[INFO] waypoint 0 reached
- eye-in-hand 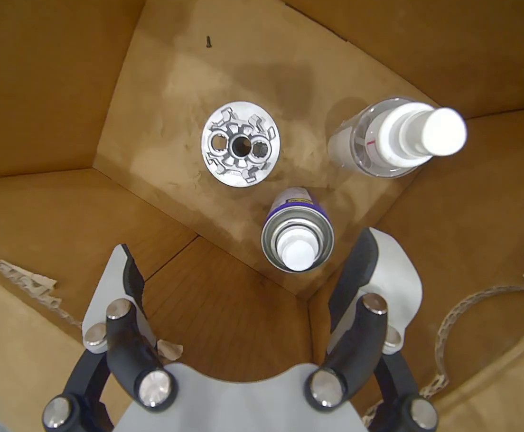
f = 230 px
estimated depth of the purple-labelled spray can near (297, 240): 0.135m
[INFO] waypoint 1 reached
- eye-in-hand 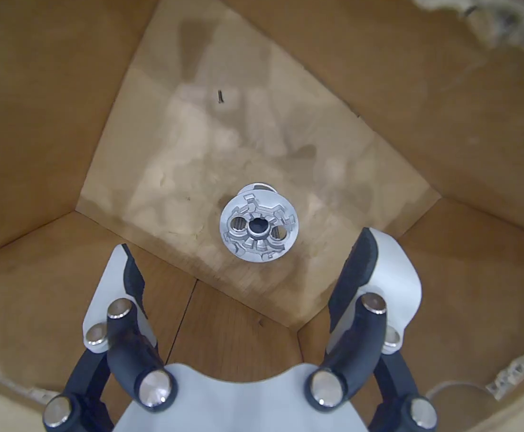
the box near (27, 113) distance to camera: 0.113m
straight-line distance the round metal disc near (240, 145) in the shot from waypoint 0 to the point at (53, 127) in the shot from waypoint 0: 0.164m
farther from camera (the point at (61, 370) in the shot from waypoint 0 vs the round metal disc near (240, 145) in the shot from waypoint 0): The round metal disc near (240, 145) in the shot from waypoint 0
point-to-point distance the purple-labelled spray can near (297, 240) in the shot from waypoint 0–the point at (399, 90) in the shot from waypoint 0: 0.164m
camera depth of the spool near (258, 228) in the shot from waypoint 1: 0.189m
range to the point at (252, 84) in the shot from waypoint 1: 0.187m
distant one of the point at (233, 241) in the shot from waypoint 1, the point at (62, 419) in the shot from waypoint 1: The point at (233, 241) in the shot from waypoint 1
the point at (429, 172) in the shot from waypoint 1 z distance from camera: 0.197m
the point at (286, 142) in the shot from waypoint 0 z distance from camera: 0.217m
